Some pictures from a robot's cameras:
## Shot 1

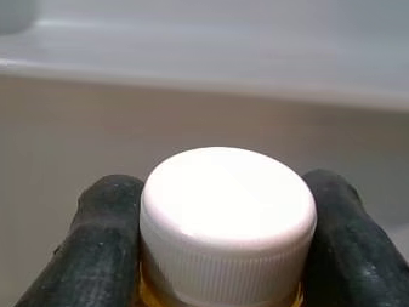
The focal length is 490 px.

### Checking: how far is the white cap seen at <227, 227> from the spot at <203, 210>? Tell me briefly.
0.5 centimeters or so.

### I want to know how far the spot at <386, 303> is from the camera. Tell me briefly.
Close to 6.1 centimeters.

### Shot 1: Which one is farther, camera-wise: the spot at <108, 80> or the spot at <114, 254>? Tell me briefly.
the spot at <108, 80>

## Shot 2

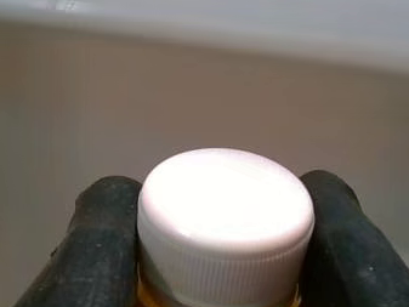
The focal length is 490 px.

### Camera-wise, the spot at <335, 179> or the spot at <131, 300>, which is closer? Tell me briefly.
The nearer one is the spot at <131, 300>.

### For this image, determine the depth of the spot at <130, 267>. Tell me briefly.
6.6 centimeters, roughly.

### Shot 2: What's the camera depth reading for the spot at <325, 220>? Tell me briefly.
7.7 centimeters or so.

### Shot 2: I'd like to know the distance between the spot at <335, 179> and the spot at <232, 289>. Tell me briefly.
Roughly 3.1 centimeters.

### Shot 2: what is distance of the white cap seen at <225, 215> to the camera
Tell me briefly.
It's about 7.3 centimeters away.

